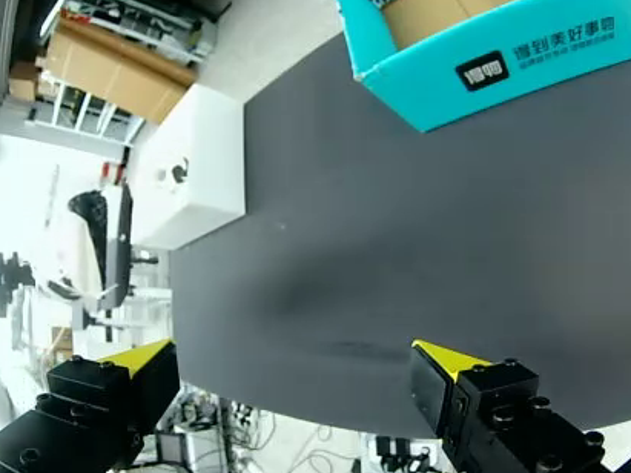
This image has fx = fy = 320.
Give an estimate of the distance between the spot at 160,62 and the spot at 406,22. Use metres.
Estimated: 3.406 metres.
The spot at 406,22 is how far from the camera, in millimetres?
Depth: 443 millimetres.
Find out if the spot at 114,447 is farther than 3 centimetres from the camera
Yes.
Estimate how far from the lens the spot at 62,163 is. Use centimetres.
Somewhere near 386.1 centimetres.
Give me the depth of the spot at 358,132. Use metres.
It's roughly 0.503 metres from the lens.
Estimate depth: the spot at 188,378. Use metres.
Around 0.787 metres.
